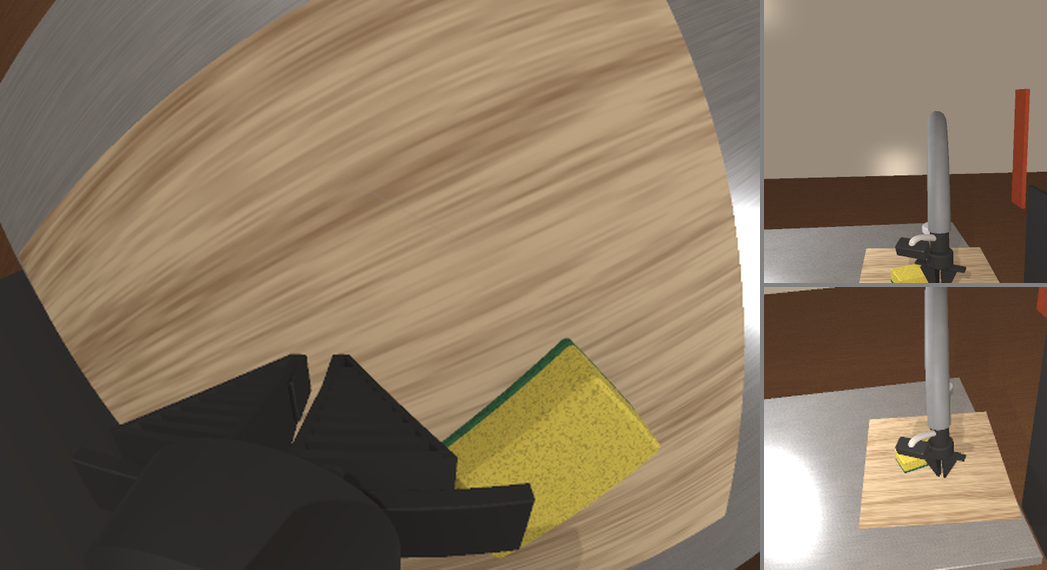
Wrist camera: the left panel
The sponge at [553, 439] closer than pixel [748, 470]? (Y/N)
Y
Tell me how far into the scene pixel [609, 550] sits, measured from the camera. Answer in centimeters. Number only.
21.2
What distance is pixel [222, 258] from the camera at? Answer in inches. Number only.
6.2
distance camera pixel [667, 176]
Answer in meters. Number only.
0.130
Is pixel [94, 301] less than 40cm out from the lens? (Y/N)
Y
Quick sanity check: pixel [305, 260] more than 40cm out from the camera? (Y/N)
N
